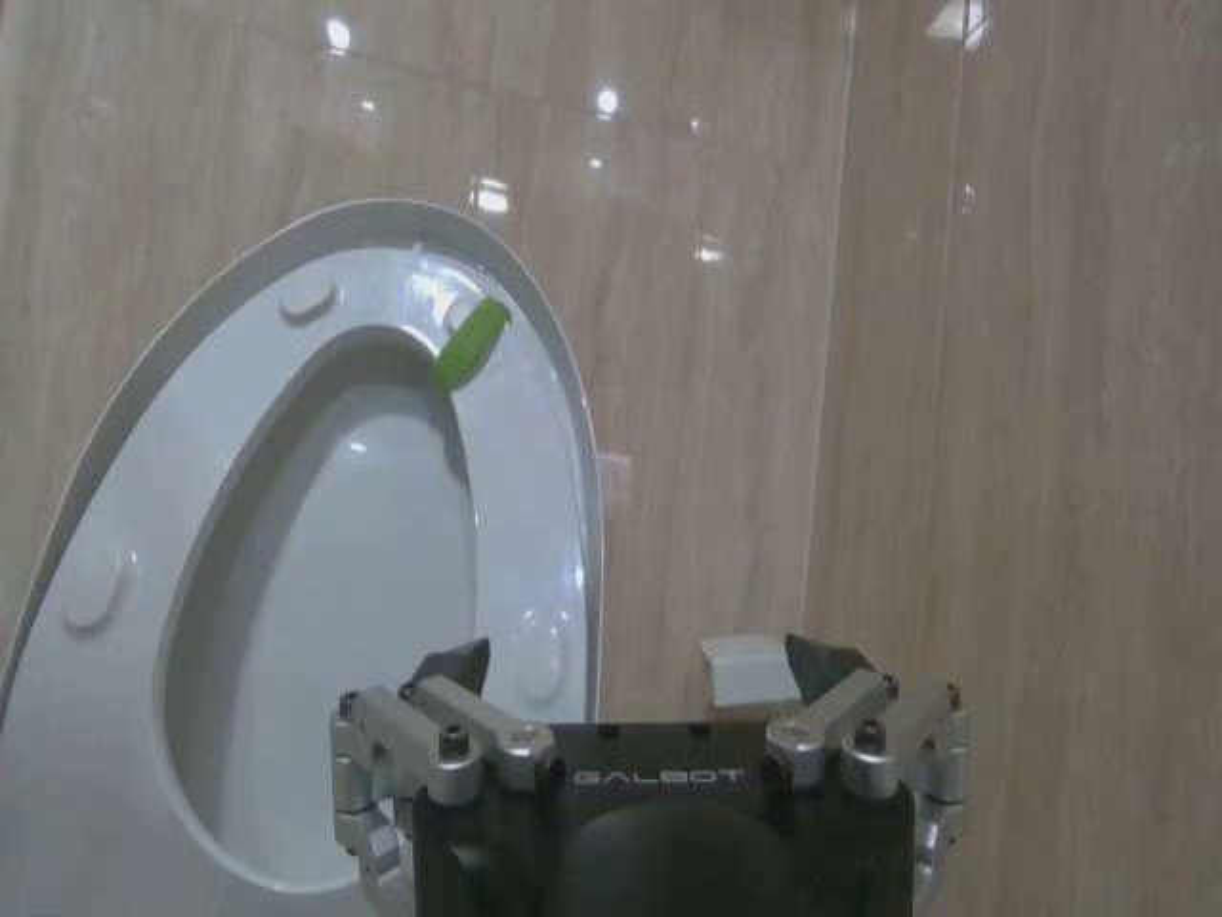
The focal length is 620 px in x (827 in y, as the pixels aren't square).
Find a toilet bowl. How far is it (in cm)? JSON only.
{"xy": [294, 516], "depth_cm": 48.8}
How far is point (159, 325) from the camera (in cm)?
73.6
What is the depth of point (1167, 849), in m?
0.316
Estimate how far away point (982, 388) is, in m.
0.503
